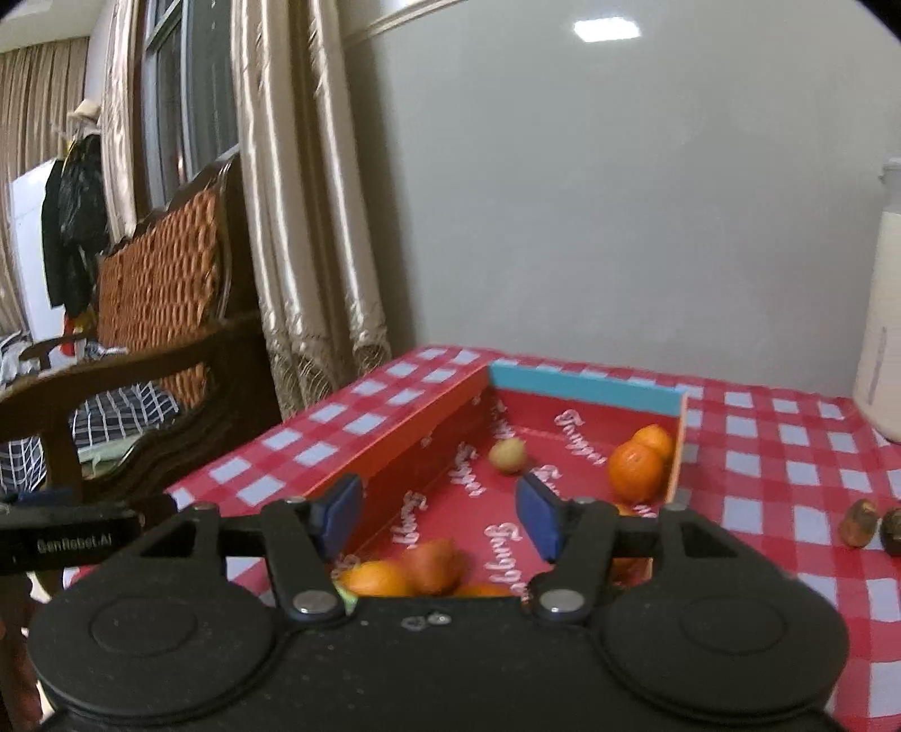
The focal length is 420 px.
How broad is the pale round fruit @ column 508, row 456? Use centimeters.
2.7cm
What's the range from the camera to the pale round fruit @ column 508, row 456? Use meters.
0.286m
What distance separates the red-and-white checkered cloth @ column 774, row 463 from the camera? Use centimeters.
24.8cm
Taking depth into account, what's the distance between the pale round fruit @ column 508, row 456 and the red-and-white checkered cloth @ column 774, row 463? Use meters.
0.220m
